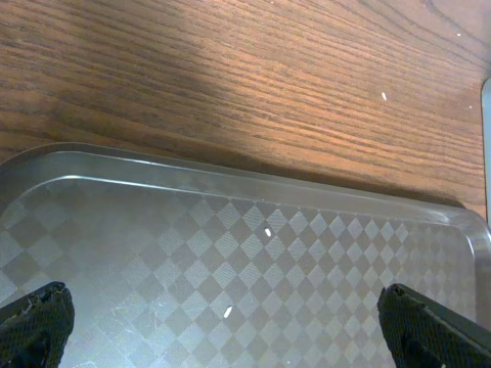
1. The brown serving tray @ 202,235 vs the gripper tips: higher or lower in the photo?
The brown serving tray @ 202,235 is higher in the photo.
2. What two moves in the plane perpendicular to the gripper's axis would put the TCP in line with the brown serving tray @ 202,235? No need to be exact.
Move 1 cm left and 4 cm down.
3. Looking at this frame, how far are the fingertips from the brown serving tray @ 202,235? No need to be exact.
I estimate 10 cm.
